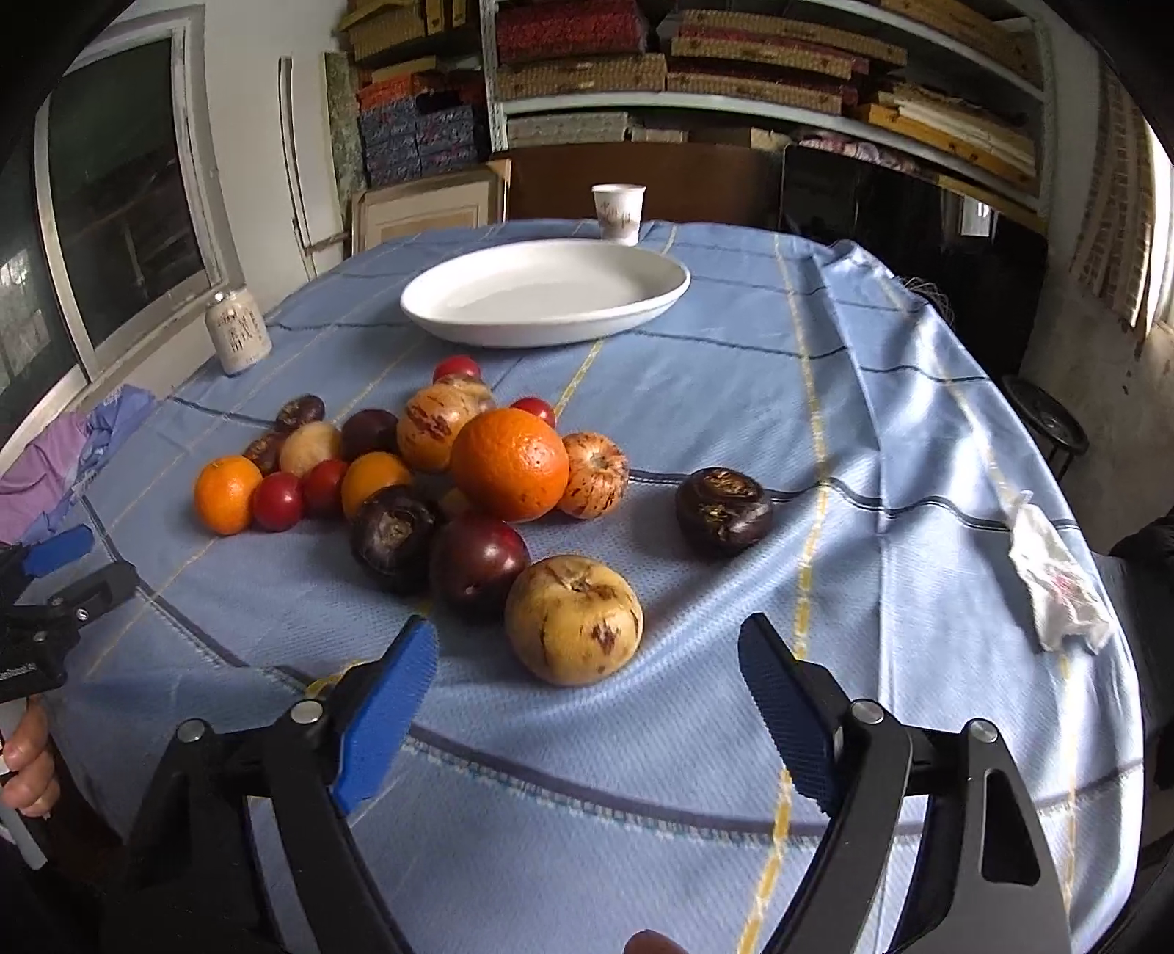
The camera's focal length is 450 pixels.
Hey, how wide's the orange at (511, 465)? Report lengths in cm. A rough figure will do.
approx. 4 cm
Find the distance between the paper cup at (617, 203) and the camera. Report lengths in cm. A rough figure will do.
approx. 51 cm
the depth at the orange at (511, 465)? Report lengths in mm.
approx. 158 mm
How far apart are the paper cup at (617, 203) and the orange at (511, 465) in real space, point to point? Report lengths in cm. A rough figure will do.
approx. 53 cm
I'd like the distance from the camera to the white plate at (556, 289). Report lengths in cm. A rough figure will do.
approx. 42 cm
